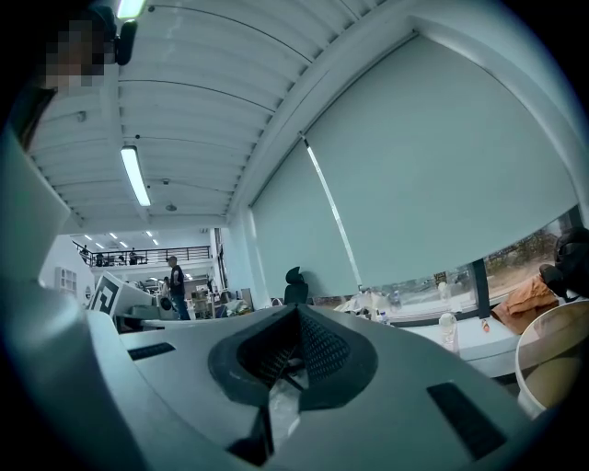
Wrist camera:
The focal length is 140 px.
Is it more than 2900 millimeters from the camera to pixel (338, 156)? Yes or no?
No.

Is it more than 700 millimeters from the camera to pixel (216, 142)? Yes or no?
Yes.

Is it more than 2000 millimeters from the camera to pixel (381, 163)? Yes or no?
No.

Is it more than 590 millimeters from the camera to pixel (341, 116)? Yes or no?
Yes.

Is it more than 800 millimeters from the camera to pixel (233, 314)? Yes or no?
Yes.

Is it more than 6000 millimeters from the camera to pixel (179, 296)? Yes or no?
No.

